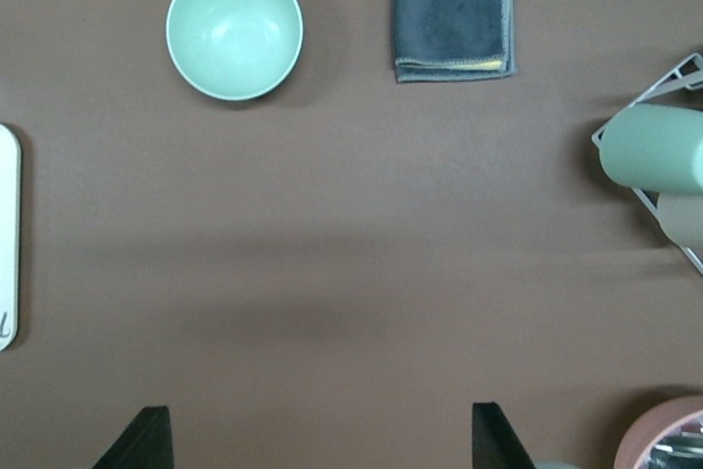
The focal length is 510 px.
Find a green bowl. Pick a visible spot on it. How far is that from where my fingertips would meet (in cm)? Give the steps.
Where the fingertips would meet: at (323, 411), depth ≈ 16.4 cm
Green bowl: at (235, 25), depth ≈ 54.0 cm
Ahead = object depth - fingertip depth = 54.0 - 16.4 = 37.6 cm
Right of the fingertips ≈ -11.8 cm
Down from the fingertips ≈ -27.1 cm
Straight-line distance = sqrt(ahead^2 + right^2 + down^2) = sqrt(37.6^2 + (-11.8)^2 + (-27.1)^2) = 47.8 cm
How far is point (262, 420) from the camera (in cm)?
57.9
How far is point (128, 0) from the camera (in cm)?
55.4
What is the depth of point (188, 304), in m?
0.575
